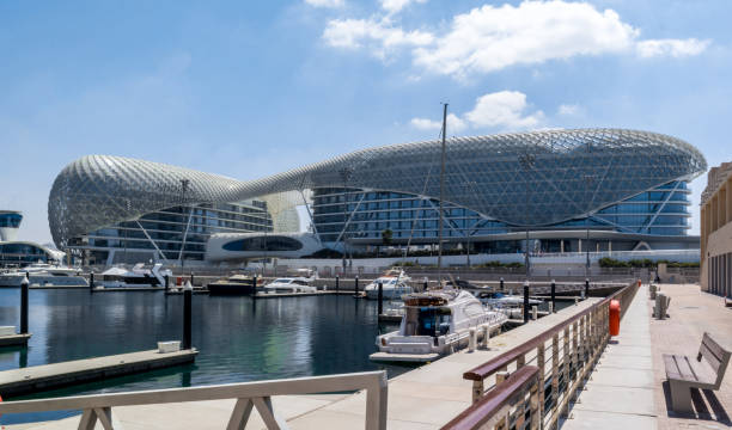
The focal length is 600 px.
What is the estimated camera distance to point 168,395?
419cm

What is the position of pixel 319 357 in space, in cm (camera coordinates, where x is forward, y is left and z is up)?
(2955, 228, -706)

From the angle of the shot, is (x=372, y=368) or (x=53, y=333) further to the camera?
(x=53, y=333)

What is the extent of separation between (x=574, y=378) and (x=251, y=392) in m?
8.83

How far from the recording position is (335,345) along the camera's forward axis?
3359 centimetres

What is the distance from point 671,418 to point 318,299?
62.3 meters

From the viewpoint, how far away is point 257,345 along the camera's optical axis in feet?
109

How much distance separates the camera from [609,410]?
9.16m

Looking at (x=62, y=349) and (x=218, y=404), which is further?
(x=62, y=349)

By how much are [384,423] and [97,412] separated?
2.64 m

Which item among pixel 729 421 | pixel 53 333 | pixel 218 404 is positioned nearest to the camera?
pixel 729 421

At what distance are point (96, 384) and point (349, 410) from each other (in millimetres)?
14863

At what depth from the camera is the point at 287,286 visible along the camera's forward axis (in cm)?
7638

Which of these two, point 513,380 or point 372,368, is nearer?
point 513,380

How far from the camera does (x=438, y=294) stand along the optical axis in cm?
3064

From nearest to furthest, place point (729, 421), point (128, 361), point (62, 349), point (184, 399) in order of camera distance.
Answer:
point (184, 399) → point (729, 421) → point (128, 361) → point (62, 349)

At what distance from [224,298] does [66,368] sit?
169 feet

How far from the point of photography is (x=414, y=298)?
2841 cm

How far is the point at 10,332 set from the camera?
3134 cm

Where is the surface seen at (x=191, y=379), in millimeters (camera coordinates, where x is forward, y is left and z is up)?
(23484, 6836, -6460)

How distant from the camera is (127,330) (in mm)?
39688

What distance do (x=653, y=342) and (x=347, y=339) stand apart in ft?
68.7

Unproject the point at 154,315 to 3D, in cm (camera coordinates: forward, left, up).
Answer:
(4950, 1748, -837)
